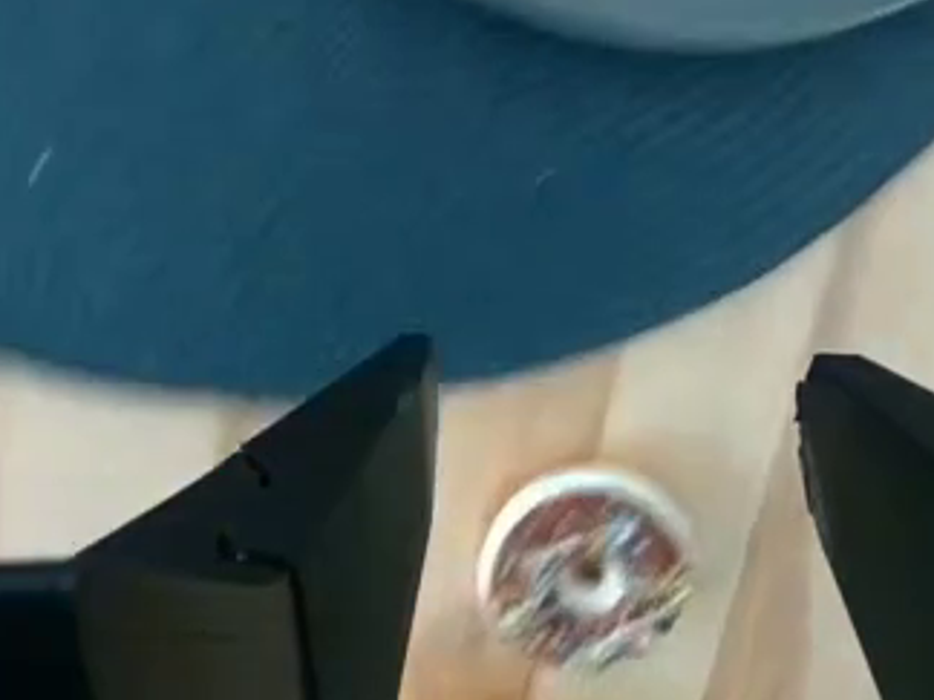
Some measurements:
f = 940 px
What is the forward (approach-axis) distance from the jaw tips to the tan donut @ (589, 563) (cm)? 7.4
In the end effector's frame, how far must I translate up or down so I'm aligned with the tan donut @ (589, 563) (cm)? down: 8.9
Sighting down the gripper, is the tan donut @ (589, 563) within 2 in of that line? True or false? false
